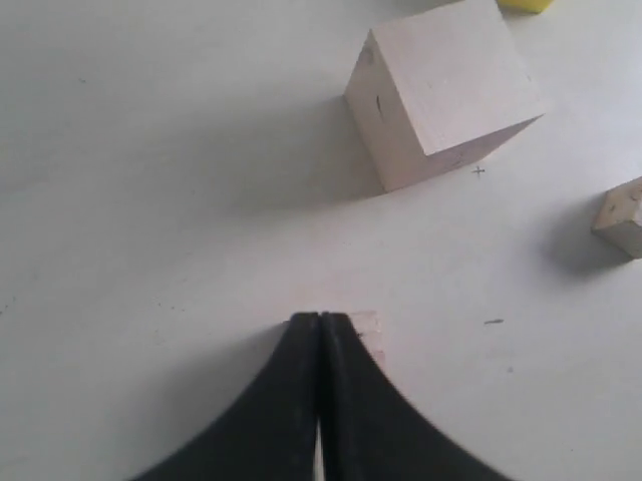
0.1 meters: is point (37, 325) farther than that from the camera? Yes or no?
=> yes
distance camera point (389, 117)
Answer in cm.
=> approx. 29.1 centimeters
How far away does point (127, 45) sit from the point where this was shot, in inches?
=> approx. 13.2 inches
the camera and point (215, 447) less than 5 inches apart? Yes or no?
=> yes
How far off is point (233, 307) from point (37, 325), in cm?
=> approx. 11.2 centimeters
